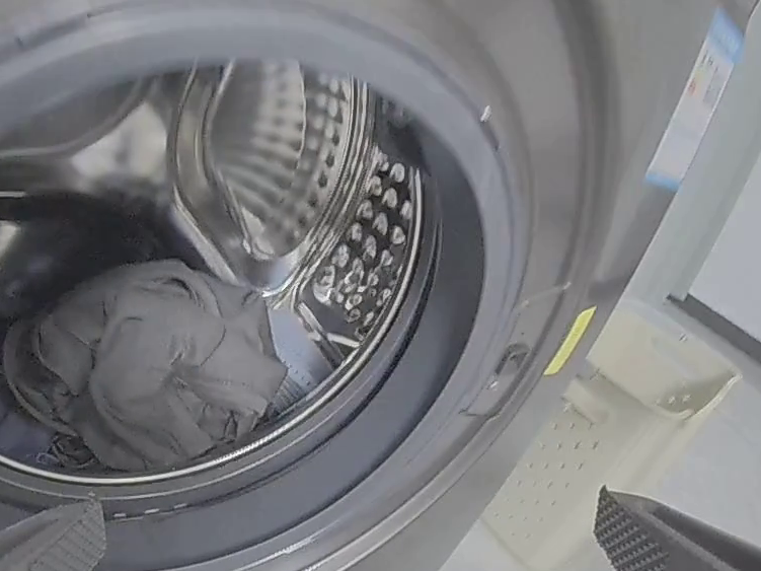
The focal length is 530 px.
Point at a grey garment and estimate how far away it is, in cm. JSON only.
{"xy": [159, 365], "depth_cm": 34.3}
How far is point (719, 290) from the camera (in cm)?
204.0
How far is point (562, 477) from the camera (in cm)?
65.6
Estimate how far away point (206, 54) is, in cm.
13.9
